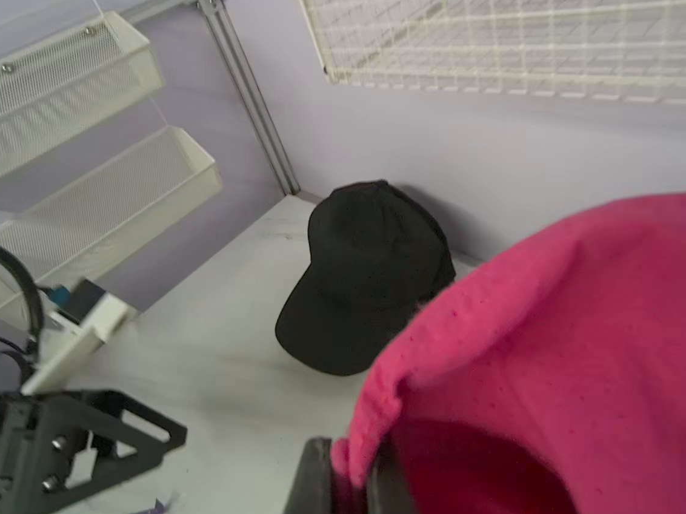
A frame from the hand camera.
Looking at pixel (240, 104) and pixel (488, 200), the camera sits closer to pixel (488, 200).
The distance from the camera to pixel (225, 184) comes out to 80.1 cm.
Between pixel (205, 180) and pixel (520, 102), the object deeper in the scene is pixel (205, 180).
Pixel (169, 472) has a depth from the camera of 48.7 cm.
The depth of pixel (399, 240) is 46.0 cm.
